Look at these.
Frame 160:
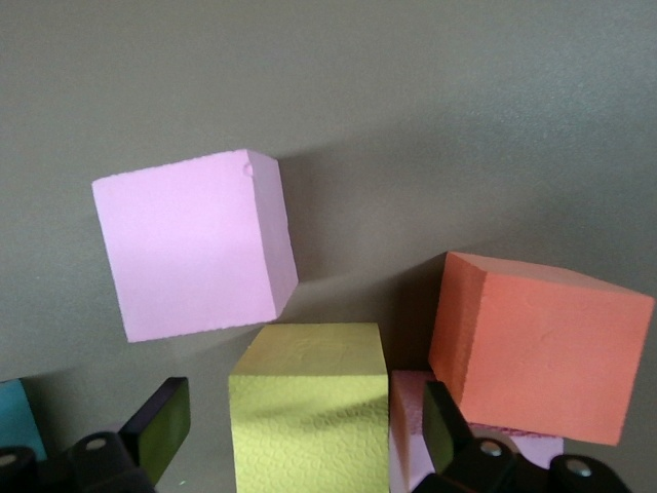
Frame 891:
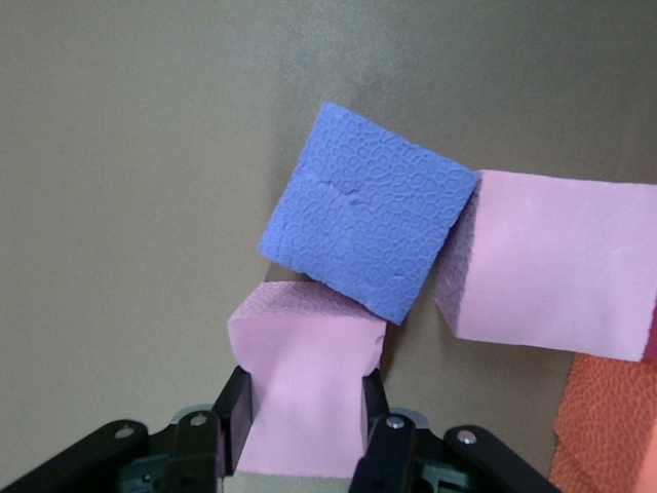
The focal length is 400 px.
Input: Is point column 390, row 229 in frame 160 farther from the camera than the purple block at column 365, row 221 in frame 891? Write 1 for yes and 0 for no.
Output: 1
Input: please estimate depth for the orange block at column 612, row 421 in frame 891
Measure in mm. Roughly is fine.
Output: 157 mm
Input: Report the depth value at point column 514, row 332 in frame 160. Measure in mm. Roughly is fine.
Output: 149 mm
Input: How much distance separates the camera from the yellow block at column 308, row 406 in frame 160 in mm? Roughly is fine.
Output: 150 mm
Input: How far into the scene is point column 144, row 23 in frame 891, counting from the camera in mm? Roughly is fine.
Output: 197 mm
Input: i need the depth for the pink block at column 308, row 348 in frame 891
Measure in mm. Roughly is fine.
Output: 140 mm
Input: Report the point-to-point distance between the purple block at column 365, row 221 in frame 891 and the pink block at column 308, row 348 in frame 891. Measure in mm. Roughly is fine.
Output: 49 mm
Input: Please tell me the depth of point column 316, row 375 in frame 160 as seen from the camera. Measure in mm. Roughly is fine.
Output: 149 mm
